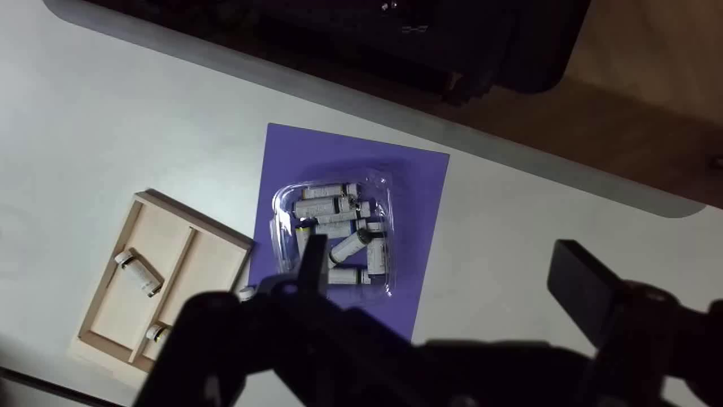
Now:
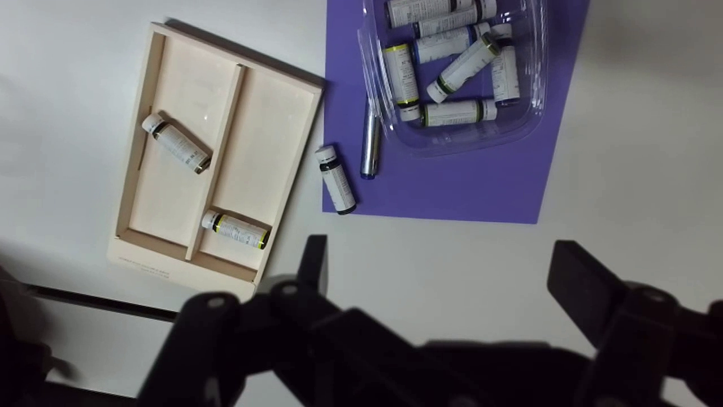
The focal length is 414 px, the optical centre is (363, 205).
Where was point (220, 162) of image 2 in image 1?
[168, 290]
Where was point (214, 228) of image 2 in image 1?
[155, 339]
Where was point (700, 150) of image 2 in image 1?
[524, 320]
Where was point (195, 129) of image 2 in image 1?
[155, 264]
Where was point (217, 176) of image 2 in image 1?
[165, 299]
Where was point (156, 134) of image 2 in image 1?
[124, 266]
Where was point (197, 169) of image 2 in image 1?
[150, 294]
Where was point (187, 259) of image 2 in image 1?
[130, 361]
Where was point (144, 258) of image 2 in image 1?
[96, 357]
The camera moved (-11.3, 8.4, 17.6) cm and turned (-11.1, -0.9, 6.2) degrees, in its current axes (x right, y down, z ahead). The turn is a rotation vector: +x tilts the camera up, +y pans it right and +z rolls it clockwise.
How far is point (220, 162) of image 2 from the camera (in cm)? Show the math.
In image 1: (168, 290)
Lens distortion: small
Corrected for the turn = (168, 290) rotated by (11.1, 0.9, -6.2) degrees = (186, 228)
Parallax in y = 228 - 162 = 66 px
Pixels from centre = 228 - 205 = 23 px
Depth = (focal length × move down - pixels from centre × move ahead) / parallax = (414 × 8.4 - 23 × 17.6) / 66 = (3477.6 - 404.8) / 66 = 3072.8 / 66 = 46.6 cm
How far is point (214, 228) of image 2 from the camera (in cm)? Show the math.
In image 1: (155, 339)
Lens distortion: small
Corrected for the turn = (155, 339) rotated by (11.1, 0.9, -6.2) degrees = (183, 274)
Parallax in y = 274 - 228 = 46 px
Pixels from centre = 274 - 205 = 69 px
Depth = (focal length × move down - pixels from centre × move ahead) / parallax = (414 × 8.4 - 69 × 17.6) / 46 = (3477.6 - 1214.4) / 46 = 2263.2 / 46 = 49.2 cm
